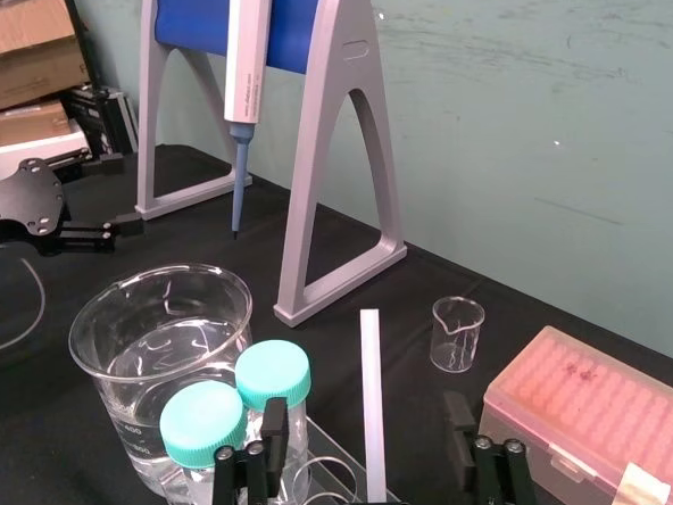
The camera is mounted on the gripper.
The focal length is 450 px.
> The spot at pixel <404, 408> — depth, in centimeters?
32.8
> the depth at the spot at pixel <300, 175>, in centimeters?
35.1
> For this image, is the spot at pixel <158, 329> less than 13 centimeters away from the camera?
no
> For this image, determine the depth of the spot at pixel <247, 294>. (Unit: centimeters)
25.2
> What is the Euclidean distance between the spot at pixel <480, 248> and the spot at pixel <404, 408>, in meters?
0.504
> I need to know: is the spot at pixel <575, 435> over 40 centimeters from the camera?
no
